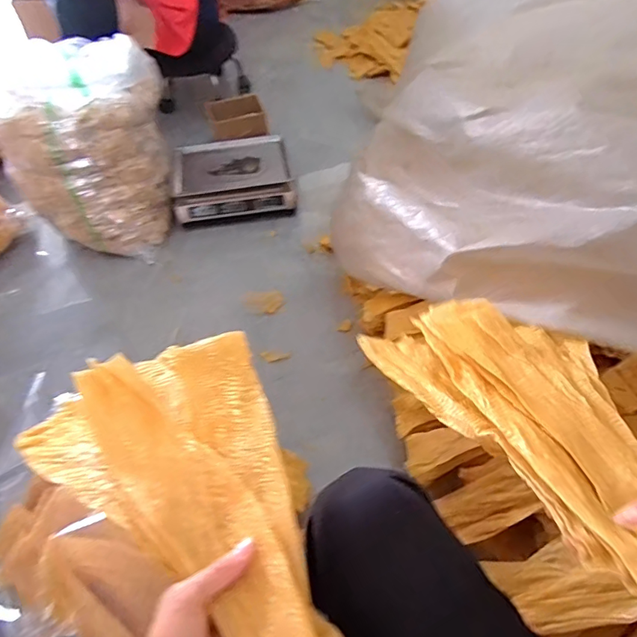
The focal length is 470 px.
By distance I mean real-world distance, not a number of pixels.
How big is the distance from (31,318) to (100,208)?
33.5cm

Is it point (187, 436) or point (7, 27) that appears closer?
point (187, 436)

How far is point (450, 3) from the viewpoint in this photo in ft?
3.266

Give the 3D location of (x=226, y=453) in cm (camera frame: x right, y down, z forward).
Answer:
(-8.1, 11.9, 41.0)

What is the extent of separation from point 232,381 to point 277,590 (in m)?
0.191

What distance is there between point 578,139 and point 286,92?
1.448 m

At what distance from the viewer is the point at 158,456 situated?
399 millimetres

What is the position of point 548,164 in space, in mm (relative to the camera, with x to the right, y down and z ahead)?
(278, -186, 569)

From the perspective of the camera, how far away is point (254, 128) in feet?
4.713

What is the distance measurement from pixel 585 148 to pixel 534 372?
266 mm

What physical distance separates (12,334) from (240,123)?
2.831 feet

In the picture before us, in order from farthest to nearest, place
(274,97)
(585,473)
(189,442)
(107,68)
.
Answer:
(274,97) → (107,68) → (189,442) → (585,473)

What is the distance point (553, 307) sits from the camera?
0.548 m

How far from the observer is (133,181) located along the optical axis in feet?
3.702

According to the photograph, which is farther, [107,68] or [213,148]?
[213,148]

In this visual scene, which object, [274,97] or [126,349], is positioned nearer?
[126,349]

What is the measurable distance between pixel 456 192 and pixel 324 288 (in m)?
0.395

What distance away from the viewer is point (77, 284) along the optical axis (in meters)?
1.299

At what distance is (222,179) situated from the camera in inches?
49.05

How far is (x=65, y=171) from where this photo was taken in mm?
1051

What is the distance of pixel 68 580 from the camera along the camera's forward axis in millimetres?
583

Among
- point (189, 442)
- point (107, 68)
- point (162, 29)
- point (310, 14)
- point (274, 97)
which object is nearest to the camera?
point (189, 442)

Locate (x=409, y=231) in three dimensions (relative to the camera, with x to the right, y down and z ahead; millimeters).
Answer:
(140, -134, 721)
